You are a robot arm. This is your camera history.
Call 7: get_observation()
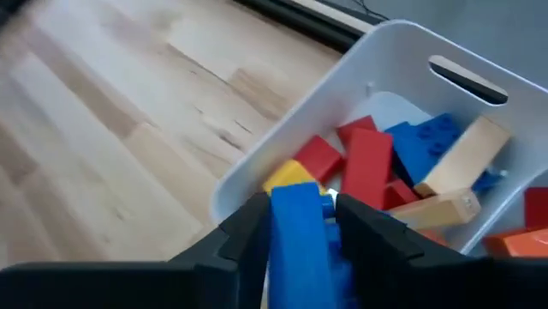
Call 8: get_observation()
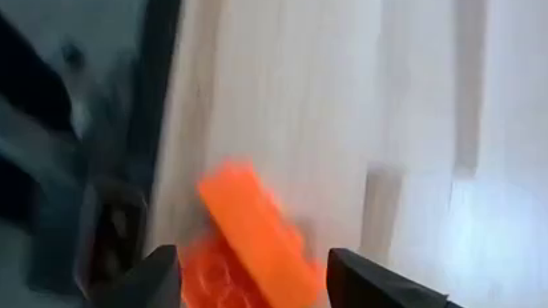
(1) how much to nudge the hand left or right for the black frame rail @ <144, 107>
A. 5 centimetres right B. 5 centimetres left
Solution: B.
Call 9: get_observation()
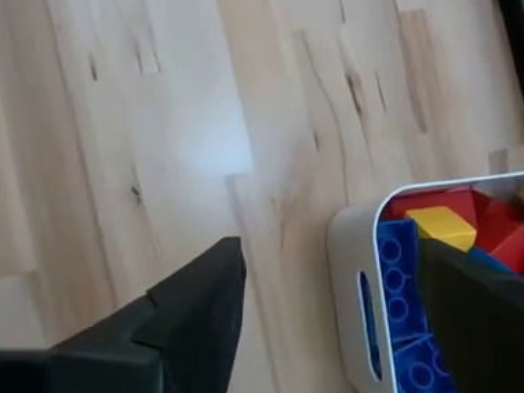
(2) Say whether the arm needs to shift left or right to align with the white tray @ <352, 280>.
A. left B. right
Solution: B.
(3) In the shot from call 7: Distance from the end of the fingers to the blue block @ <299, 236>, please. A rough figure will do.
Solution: 2 centimetres
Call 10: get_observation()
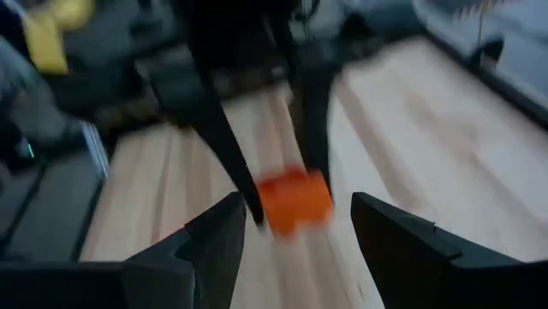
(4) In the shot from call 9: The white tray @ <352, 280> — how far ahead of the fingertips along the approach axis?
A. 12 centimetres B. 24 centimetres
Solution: A.
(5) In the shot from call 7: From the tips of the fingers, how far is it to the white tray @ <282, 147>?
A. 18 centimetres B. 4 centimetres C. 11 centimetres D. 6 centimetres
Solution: C.
